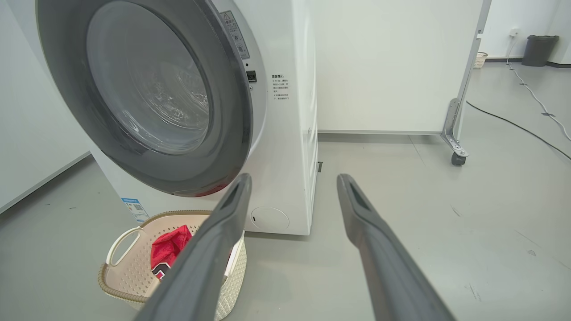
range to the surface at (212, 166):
0.46 m
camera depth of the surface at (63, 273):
0.60 m
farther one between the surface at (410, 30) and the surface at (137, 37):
The surface at (410, 30)
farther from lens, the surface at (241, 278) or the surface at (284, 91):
The surface at (241, 278)
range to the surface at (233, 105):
0.35 m
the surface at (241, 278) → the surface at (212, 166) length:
0.27 m
